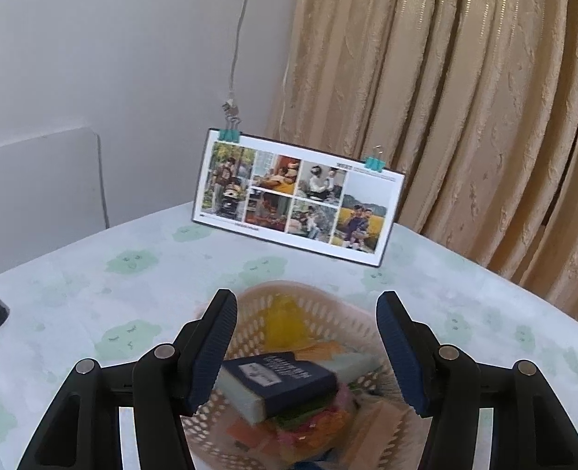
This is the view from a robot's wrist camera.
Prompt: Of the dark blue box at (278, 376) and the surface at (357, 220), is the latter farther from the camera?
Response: yes

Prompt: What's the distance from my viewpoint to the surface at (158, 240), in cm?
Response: 36.6 cm

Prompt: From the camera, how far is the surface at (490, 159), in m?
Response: 0.696 m

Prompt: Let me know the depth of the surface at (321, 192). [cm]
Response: 39.3 cm

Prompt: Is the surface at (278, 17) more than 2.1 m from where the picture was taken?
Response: no

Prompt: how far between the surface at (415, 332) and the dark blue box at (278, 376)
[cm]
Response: 11.1 cm

